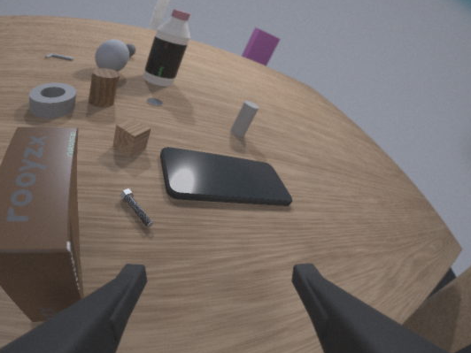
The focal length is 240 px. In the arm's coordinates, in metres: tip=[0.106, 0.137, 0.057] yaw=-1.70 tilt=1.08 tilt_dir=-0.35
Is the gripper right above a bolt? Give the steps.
Bolt: pixel (135, 207)
Where the gripper would land if it went straight down: (174, 326)
Offset right in the picture ~ -0.042 m
Offset up in the picture ~ 0.080 m
Picture right, in the arm's axes = (cos(yaw), sin(yaw)) = (cos(-1.70), sin(-1.70)) = (-0.129, -0.992)
Picture up, in the arm's axes = (-sin(yaw), cos(yaw)) = (0.992, -0.129)
Move = offset right * picture right + offset up * picture up = -0.042 * (-0.129, -0.992) + 0.080 * (0.992, -0.129) = (0.085, 0.031) m
New position = tip + move = (0.106, 0.137) + (0.085, 0.031) = (0.191, 0.168) m
Length of the move = sqrt(0.085**2 + 0.031**2) = 0.090 m
Lined up (within 0.02 m)? 0.090 >= 0.02, so no
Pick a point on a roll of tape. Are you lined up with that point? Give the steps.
Roll of tape: pixel (52, 104)
Where the gripper would land if it went straight down: (174, 326)
Offset right in the picture ~ -0.171 m
Offset up in the picture ~ 0.175 m
Picture right, in the arm's axes = (cos(yaw), sin(yaw)) = (cos(-1.70), sin(-1.70)) = (-0.129, -0.992)
Picture up, in the arm's axes = (-sin(yaw), cos(yaw)) = (0.992, -0.129)
Move = offset right * picture right + offset up * picture up = -0.171 * (-0.129, -0.992) + 0.175 * (0.992, -0.129) = (0.196, 0.147) m
New position = tip + move = (0.106, 0.137) + (0.196, 0.147) = (0.302, 0.284) m
Length of the move = sqrt(0.196**2 + 0.147**2) = 0.245 m
Lined up (within 0.02 m)? 0.245 >= 0.02, so no
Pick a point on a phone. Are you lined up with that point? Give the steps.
Phone: pixel (220, 179)
Where the gripper would land if it went straight down: (174, 326)
Offset right in the picture ~ 0.028 m
Offset up in the picture ~ 0.145 m
Picture right, in the arm's axes = (cos(yaw), sin(yaw)) = (cos(-1.70), sin(-1.70)) = (-0.129, -0.992)
Picture up, in the arm's axes = (-sin(yaw), cos(yaw)) = (0.992, -0.129)
Move = offset right * picture right + offset up * picture up = 0.028 * (-0.129, -0.992) + 0.145 * (0.992, -0.129) = (0.140, -0.046) m
New position = tip + move = (0.106, 0.137) + (0.140, -0.046) = (0.246, 0.091) m
Length of the move = sqrt(0.140**2 + (-0.046)**2) = 0.147 m
Lined up (within 0.02 m)? 0.147 >= 0.02, so no
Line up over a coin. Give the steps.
Coin: pixel (154, 102)
Where the gripper would land if it went straight down: (174, 326)
Offset right in the picture ~ -0.071 m
Offset up in the picture ~ 0.285 m
Picture right, in the arm's axes = (cos(yaw), sin(yaw)) = (cos(-1.70), sin(-1.70)) = (-0.129, -0.992)
Picture up, in the arm's axes = (-sin(yaw), cos(yaw)) = (0.992, -0.129)
Move = offset right * picture right + offset up * picture up = -0.071 * (-0.129, -0.992) + 0.285 * (0.992, -0.129) = (0.292, 0.034) m
New position = tip + move = (0.106, 0.137) + (0.292, 0.034) = (0.398, 0.171) m
Length of the move = sqrt(0.292**2 + 0.034**2) = 0.294 m
Lined up before moving (within 0.02 m)? 0.294 >= 0.02, so no
